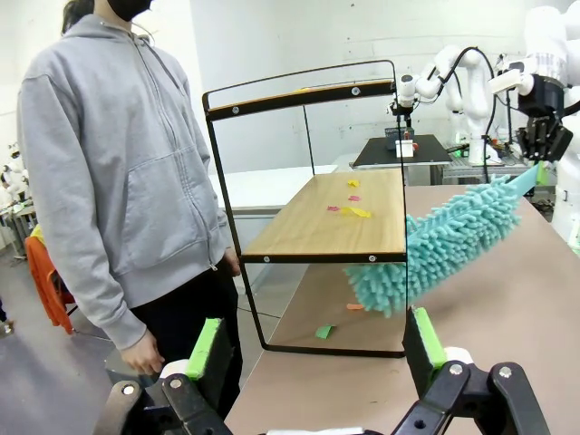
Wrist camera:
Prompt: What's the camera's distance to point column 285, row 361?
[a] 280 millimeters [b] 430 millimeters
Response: b

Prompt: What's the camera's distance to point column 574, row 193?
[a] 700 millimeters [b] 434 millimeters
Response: a

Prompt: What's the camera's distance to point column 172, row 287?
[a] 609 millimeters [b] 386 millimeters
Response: a

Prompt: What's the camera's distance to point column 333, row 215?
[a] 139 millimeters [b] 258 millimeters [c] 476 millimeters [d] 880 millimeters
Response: c

